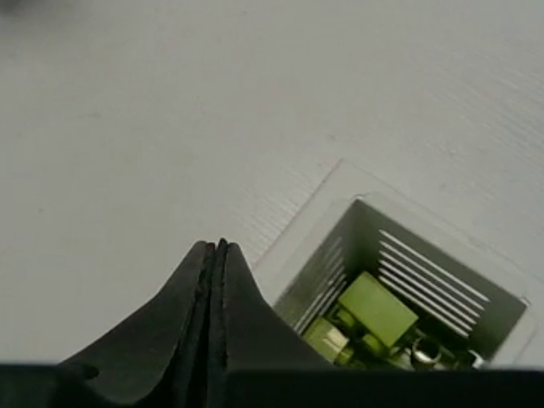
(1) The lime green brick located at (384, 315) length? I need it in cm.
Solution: 3.1 centimeters
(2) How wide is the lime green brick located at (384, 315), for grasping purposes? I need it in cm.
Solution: 1.9 centimeters
